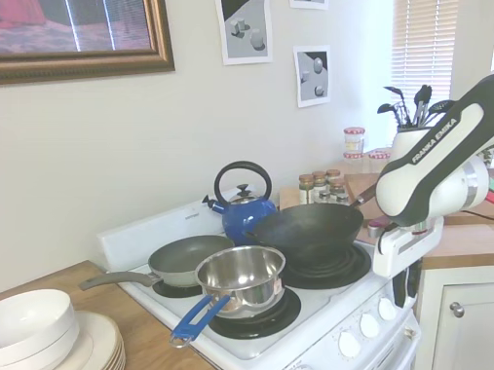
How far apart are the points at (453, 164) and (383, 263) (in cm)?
24.8
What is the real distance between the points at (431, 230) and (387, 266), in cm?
15.4
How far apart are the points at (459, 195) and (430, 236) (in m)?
0.208
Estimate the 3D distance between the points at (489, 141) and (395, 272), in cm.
30.7
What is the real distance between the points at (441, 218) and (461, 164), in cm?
29.5
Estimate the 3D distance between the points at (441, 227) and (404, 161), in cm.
29.7
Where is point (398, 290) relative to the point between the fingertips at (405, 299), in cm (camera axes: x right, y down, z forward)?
-2.3, -2.2, -2.2
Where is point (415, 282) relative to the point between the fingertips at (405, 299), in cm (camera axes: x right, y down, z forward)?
1.6, -3.6, -1.2
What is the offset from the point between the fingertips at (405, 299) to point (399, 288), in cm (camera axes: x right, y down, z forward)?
-2.3, -2.7, -2.7
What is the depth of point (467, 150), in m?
0.459
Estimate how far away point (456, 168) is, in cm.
49.0
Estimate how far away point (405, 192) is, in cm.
54.0
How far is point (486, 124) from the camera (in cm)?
43.3
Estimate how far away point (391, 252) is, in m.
0.665
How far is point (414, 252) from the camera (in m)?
0.724
